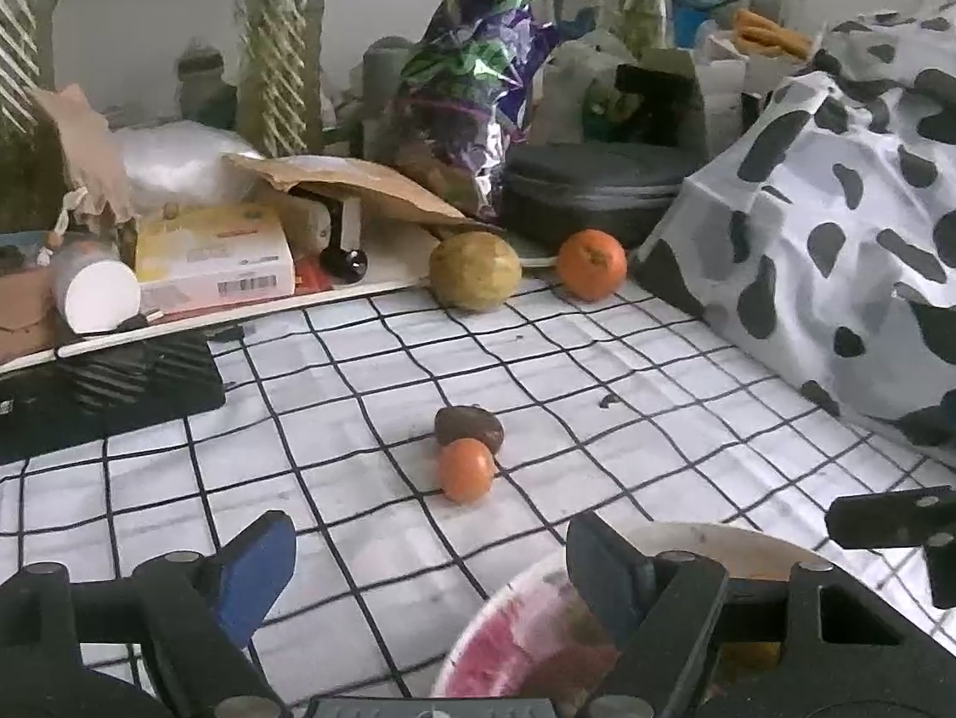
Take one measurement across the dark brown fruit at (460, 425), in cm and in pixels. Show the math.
Actual span ≈ 3.4 cm
Edge pixels: (434, 421), (504, 434)
Span in pixels = sqrt((504 - 434)^2 + (434 - 421)^2) = 71 px
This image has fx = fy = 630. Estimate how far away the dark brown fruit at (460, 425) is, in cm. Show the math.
Depth = focal length * actual span / span in pixels = 630 * 3.4 / 71 = 30.2 cm
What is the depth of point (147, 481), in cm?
28.2
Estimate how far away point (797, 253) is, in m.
0.400
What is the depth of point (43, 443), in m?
0.287
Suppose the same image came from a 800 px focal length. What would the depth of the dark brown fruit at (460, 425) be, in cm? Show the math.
Depth = focal length * actual span / span in pixels = 800 * 3.4 / 71 = 38.3 cm
